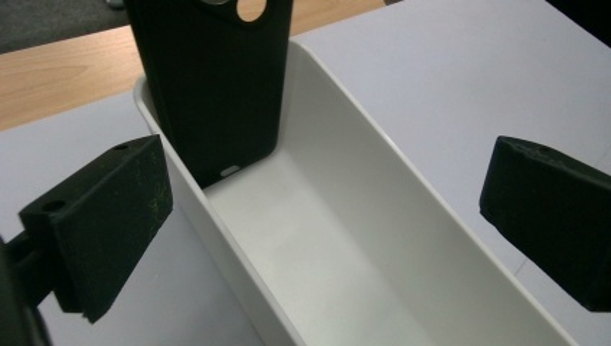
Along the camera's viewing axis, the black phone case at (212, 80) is 16 centimeters out.
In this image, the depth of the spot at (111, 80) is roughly 28 centimeters.
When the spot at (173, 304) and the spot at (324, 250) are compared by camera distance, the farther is the spot at (324, 250).
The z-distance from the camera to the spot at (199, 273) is 20 centimeters.
